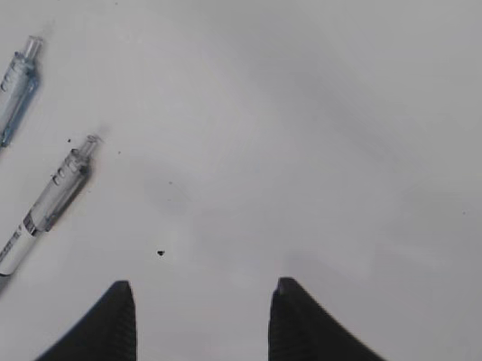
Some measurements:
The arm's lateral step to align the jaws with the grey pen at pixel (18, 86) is 9.1 cm to the left.
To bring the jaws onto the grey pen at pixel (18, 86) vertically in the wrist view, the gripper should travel 3.1 cm up.
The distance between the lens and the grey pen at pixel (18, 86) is 23.0 cm.
